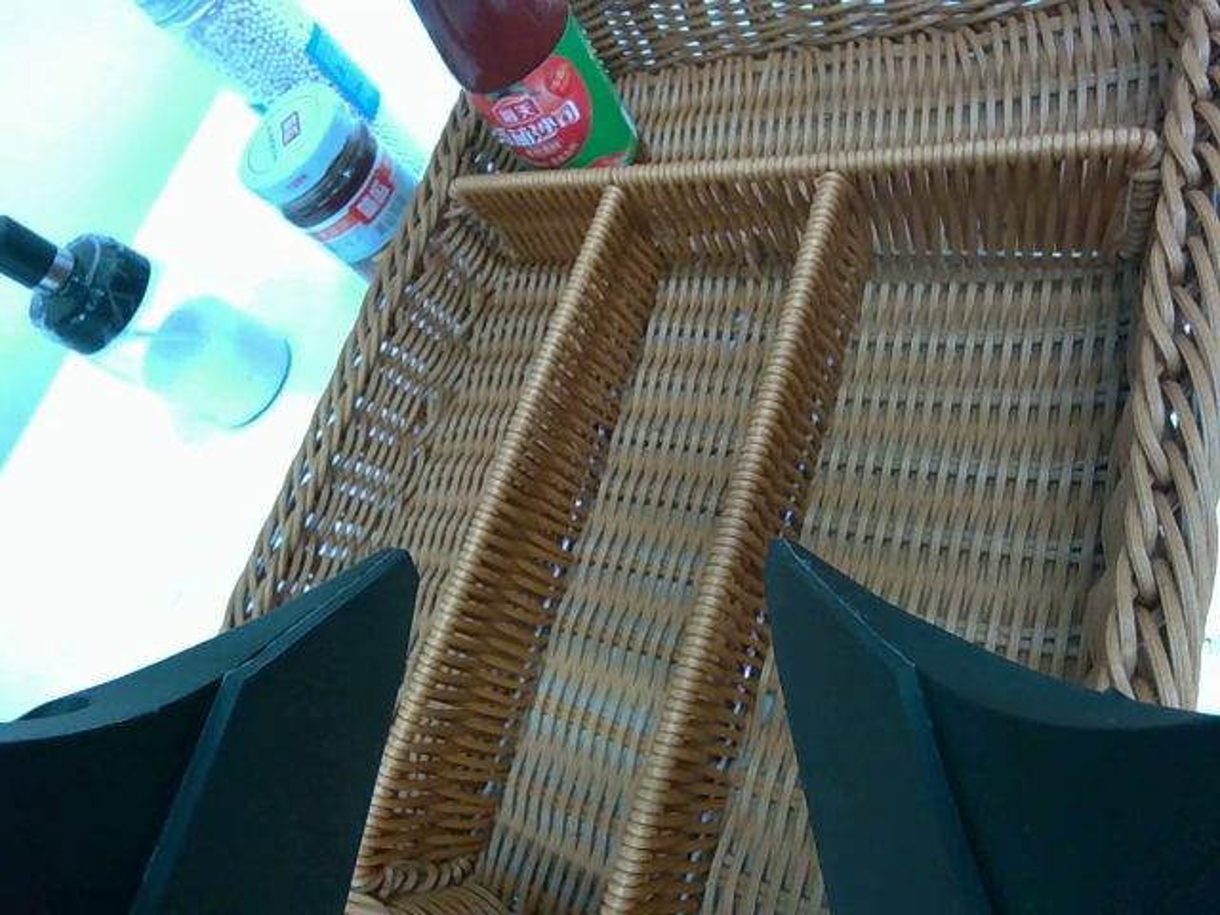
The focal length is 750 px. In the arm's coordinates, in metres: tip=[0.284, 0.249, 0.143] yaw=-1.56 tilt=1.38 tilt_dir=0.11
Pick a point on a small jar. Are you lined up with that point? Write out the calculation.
Small jar: at (315, 162)
Going straight down, the gripper lands at: (705, 635)
Offset right in the image ≈ -0.155 m
Offset up in the image ≈ 0.225 m
Image right, in the arm's axes = (cos(yaw), sin(yaw)) = (cos(-1.56), sin(-1.56)) = (0.011, -1.000)
Image up, in the arm's axes = (-sin(yaw), cos(yaw)) = (1.000, 0.011)
Move = offset right × image right + offset up × image up = -0.155 × (0.011, -1.000) + 0.225 × (1.000, 0.011) = (0.223, 0.157) m
Goal = tip + move = (0.284, 0.249) + (0.223, 0.157) = (0.507, 0.406) m
Length of the move = √(0.223² + 0.157²) = 0.273 m
Lined up (within 0.02 m)? 0.273 ≥ 0.02, so no
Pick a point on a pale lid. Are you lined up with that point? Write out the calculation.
Pale lid: at (307, 124)
Going straight down, the gripper lands at: (705, 635)
Offset right in the image ≈ -0.157 m
Offset up in the image ≈ 0.245 m
Image right, in the arm's axes = (cos(yaw), sin(yaw)) = (cos(-1.56), sin(-1.56)) = (0.011, -1.000)
Image up, in the arm's axes = (-sin(yaw), cos(yaw)) = (1.000, 0.011)
Move = offset right × image right + offset up × image up = -0.157 × (0.011, -1.000) + 0.245 × (1.000, 0.011) = (0.243, 0.160) m
Goal = tip + move = (0.284, 0.249) + (0.243, 0.160) = (0.527, 0.409) m
Length of the move = √(0.243² + 0.160²) = 0.291 m
Lined up (within 0.02 m)? 0.291 ≥ 0.02, so no
